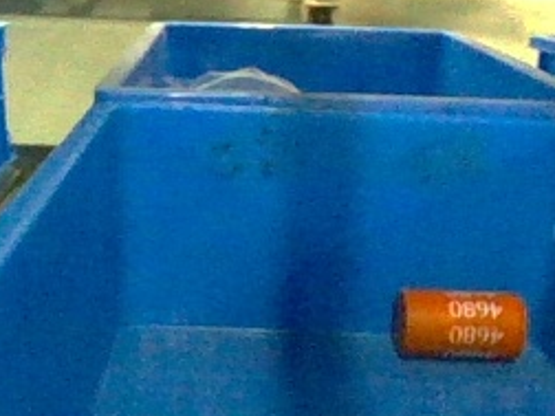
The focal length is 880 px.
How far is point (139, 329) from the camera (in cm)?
61.2
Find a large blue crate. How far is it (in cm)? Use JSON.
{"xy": [481, 75], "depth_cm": 85.8}
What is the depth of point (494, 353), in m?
0.570
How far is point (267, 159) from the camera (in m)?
0.575
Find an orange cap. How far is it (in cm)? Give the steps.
Location: (481, 326)
Edge pixels: (394, 323), (527, 326)
Apparent size = √((527 − 394)² + (326 − 323)²) = 133 px
Real size ≈ 8.3 cm
Depth = focal length × real size ÷ apparent size = 880 × 8.3 ÷ 133 = 54.9 cm
